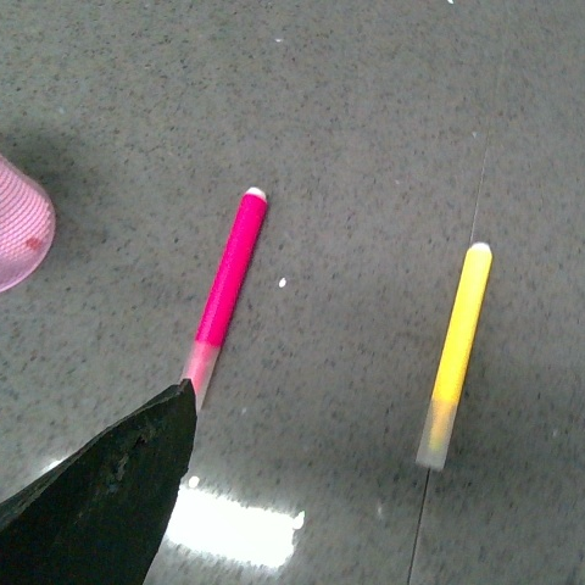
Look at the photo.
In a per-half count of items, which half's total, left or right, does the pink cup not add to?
right
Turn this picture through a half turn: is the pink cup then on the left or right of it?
right
